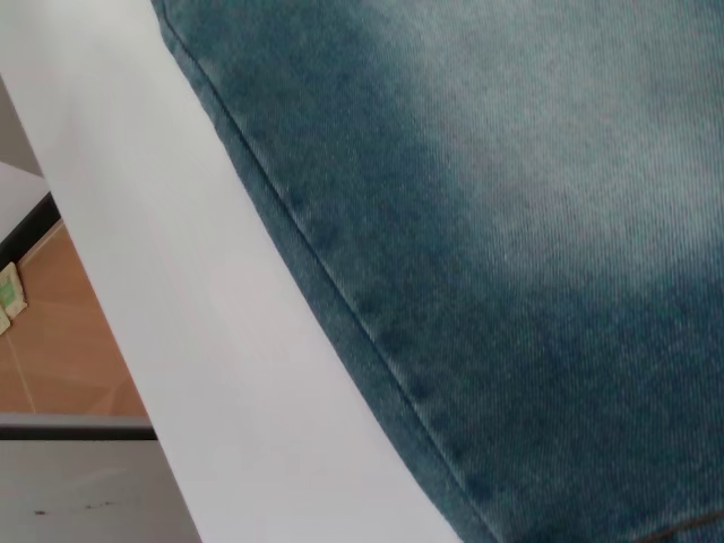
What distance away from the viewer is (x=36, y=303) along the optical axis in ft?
4.937

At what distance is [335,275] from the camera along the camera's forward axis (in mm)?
238

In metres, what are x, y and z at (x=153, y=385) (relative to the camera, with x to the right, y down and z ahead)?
(-0.085, 0.044, 0.271)

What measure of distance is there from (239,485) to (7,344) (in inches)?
58.64

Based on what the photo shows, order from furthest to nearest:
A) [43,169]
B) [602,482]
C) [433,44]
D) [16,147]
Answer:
1. [16,147]
2. [43,169]
3. [433,44]
4. [602,482]

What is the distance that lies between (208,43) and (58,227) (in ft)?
4.541

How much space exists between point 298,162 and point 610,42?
112mm

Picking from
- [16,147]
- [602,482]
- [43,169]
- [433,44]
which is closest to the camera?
[602,482]

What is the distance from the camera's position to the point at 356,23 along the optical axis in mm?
255

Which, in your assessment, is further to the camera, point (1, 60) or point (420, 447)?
point (1, 60)

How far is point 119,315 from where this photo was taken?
0.940ft

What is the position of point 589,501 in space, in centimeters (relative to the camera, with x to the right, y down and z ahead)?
(6.0, 6.3, 19.0)

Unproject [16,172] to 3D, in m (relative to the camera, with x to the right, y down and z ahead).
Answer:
(-0.723, -0.206, 1.417)

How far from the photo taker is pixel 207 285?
267mm

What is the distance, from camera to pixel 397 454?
21.8 cm

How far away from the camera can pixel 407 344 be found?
222 mm

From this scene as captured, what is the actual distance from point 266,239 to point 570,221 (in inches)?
4.41

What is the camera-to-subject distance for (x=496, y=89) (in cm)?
22.6

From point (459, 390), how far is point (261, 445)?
77 mm

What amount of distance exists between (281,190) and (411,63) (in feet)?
0.214

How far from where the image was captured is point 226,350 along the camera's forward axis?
0.844 ft

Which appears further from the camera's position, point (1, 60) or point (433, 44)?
point (1, 60)
